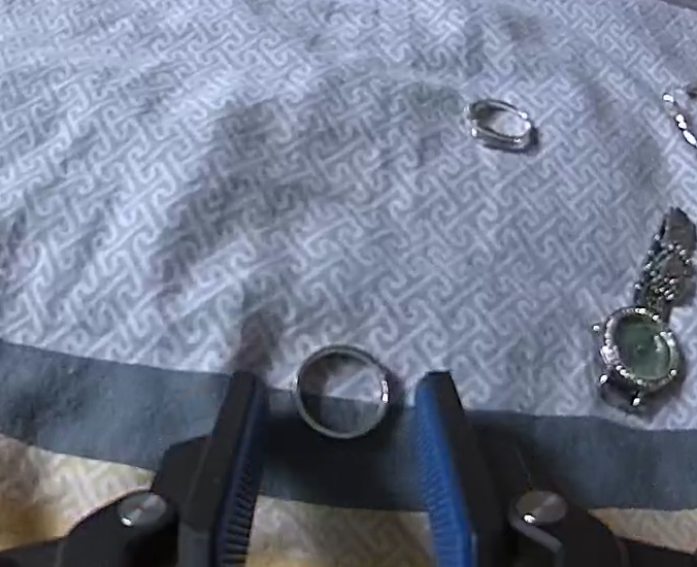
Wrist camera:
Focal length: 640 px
Which of these two is further from the camera: the watch located at <643, 324>, pixel <181, 379>?
Answer:
watch located at <643, 324>
What depth would a depth sensor at the camera report for pixel <298, 37>? (Unit: centimetres) Leave out the unit.
Answer:
18.9
Camera-wise, pixel <210, 256> or pixel <336, 58>, which is closer?
Answer:
pixel <210, 256>
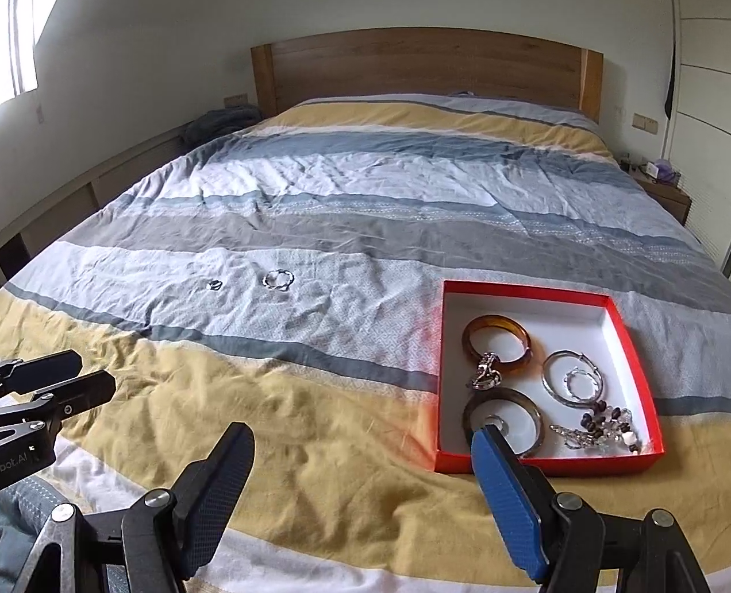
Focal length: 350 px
Which of these two is further from the camera: the red box located at <455, 383>, pixel <377, 272>?
Answer:
pixel <377, 272>
What depth would a depth sensor at the camera report for pixel <313, 131>? (Unit: centimetres) Leave out the unit.
Answer:
131.1
Camera-wise, pixel <106, 543> or pixel <176, 275>, which is closer?
Answer:
pixel <106, 543>
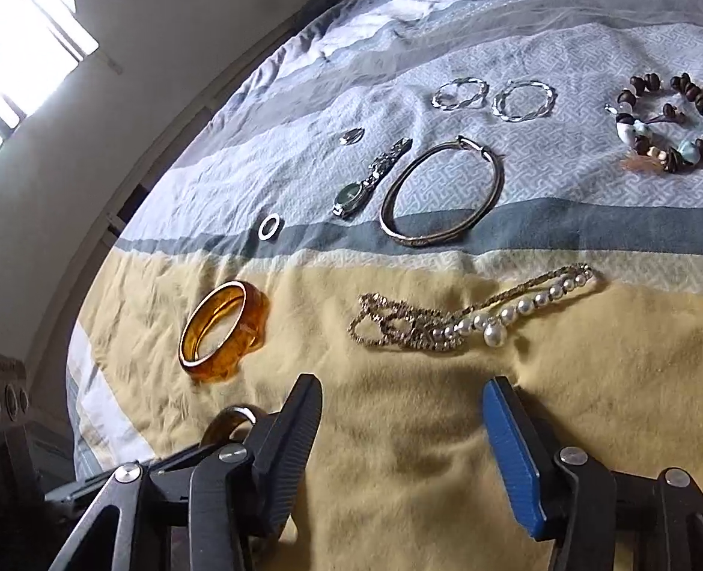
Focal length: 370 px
Which of these two is further from the camera: pixel <178, 272>, pixel <531, 48>?
Answer:
pixel <178, 272>
What depth would a depth sensor at the camera report for the small watch located at <366, 186>? (Unit: centimetres) Leave out the unit.
Answer:
22.9
Camera-wise, pixel <356, 460> or pixel <384, 190>, which is closer?
Answer:
pixel <356, 460>
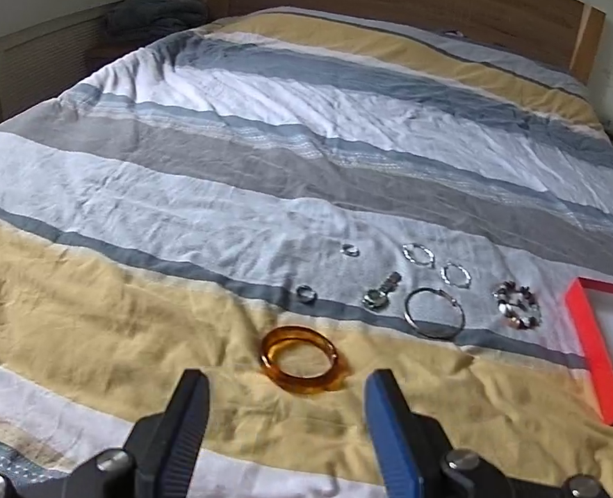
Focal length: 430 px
Which of these two is further from the camera: pixel <462, 2>, pixel <552, 384>?
Answer:
pixel <462, 2>
What depth would a depth sensor at the camera report for the bed located at <225, 162>? (Unit: centimetres) Leave out the unit.
Answer:
65.9
Camera-wise, pixel <390, 181> or the watch located at <381, 290>, which is closer?
Answer:
watch located at <381, 290>
